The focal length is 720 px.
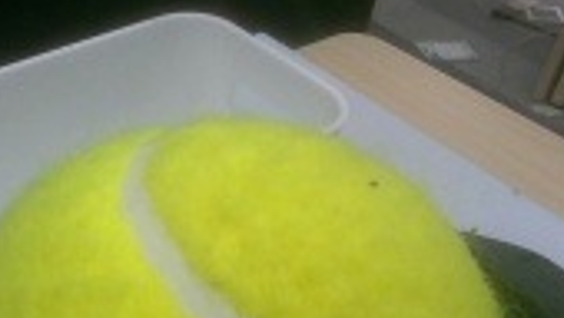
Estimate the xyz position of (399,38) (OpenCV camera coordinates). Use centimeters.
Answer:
(29.7, -31.4, 203.7)

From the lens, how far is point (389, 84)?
51.8 cm

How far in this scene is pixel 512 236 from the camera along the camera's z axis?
373mm

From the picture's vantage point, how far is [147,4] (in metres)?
1.43

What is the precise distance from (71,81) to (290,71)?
3.35 inches

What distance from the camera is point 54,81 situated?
27.3 centimetres

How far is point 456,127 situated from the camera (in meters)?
0.49

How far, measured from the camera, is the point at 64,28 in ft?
4.29

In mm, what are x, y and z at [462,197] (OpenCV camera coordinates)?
(90, 21, 394)

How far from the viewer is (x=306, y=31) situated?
61.85 inches

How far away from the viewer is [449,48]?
201.4 centimetres

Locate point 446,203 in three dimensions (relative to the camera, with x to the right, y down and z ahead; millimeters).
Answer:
(81, 24, 387)

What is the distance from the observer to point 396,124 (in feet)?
1.44
